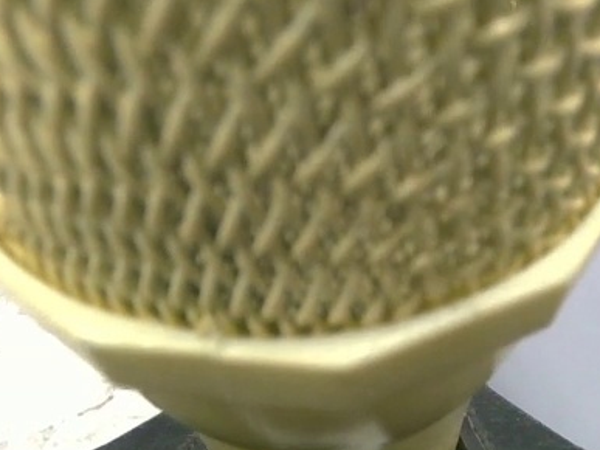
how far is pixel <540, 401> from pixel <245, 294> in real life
approx 46.2 cm
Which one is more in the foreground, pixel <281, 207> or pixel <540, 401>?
It's pixel <281, 207>.
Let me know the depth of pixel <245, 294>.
Around 5.2 cm.
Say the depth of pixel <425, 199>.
Pixel <425, 199> sits about 5.0 cm away.
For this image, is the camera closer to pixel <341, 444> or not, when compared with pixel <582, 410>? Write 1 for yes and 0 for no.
1
